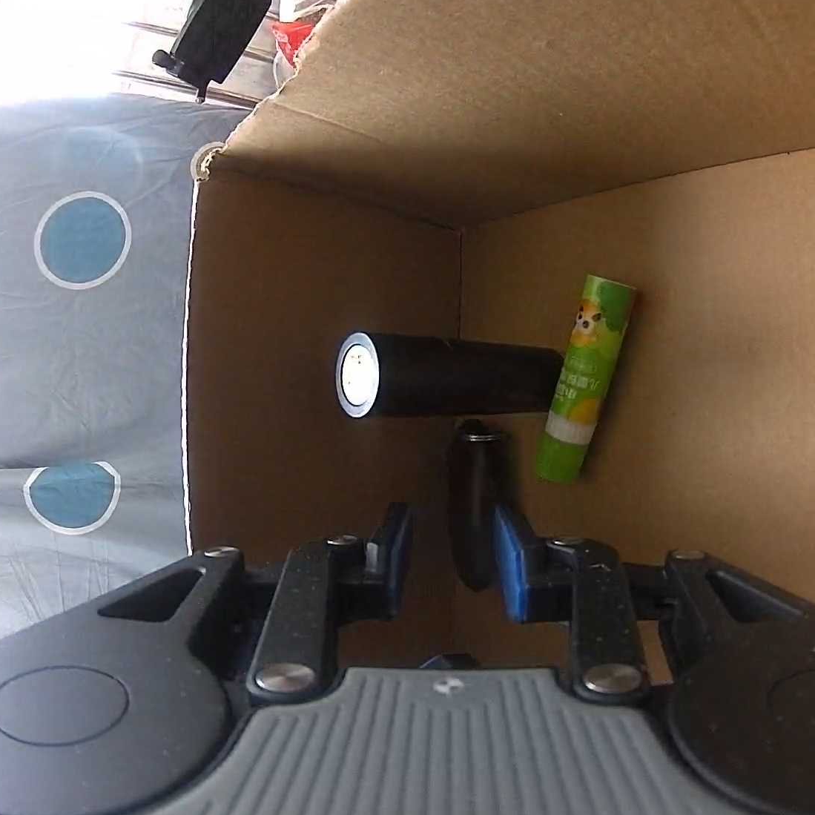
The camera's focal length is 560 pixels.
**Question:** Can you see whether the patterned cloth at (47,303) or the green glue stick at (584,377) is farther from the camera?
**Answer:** The patterned cloth

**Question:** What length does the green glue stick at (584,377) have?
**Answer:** ~6.8 centimeters

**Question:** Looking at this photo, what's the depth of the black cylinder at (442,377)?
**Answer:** ~15.2 centimeters

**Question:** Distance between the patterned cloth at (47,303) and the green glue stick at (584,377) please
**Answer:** ~118.5 centimeters

